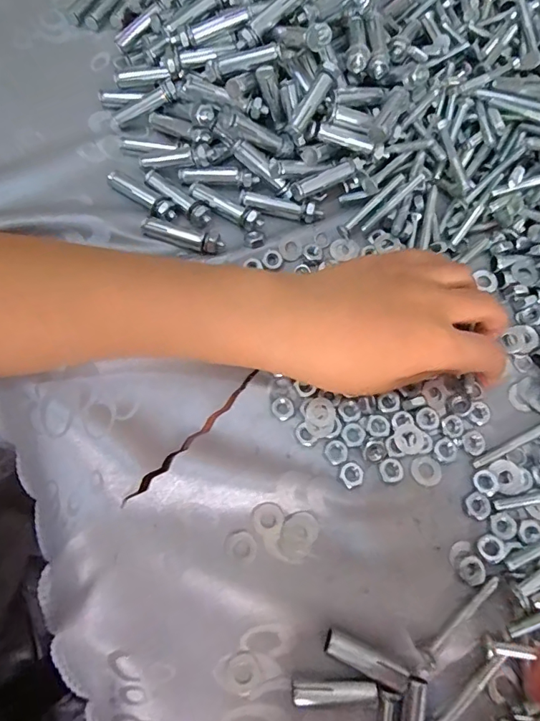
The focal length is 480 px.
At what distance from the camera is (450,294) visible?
252 millimetres

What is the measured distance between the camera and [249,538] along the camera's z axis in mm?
266

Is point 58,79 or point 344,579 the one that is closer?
point 344,579

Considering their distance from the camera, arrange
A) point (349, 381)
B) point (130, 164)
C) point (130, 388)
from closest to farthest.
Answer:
point (349, 381)
point (130, 388)
point (130, 164)

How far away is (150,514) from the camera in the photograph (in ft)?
0.865

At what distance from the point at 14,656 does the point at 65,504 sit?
190 millimetres

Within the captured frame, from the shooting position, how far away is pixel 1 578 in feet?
1.283

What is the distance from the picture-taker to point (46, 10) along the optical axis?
354 mm

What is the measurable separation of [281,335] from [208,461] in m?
0.085

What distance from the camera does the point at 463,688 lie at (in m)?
0.255

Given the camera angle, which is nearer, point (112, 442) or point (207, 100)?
point (112, 442)

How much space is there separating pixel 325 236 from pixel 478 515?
0.605 feet

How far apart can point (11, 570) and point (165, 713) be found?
21.7 cm

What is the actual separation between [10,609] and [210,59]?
42.9cm

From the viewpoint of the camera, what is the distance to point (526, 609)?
10.18 inches

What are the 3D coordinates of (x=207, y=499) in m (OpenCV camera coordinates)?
(-0.035, 0.072, 0.267)

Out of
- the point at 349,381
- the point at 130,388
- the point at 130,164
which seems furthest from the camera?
the point at 130,164

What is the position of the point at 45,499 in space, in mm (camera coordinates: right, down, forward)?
(-126, 75, 274)

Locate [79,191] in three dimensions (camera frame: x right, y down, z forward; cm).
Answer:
(-13.0, -11.6, 31.1)

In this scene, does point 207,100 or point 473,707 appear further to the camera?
point 207,100

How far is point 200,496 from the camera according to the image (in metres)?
0.267

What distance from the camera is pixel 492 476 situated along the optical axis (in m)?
0.278

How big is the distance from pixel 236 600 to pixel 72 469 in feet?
0.362
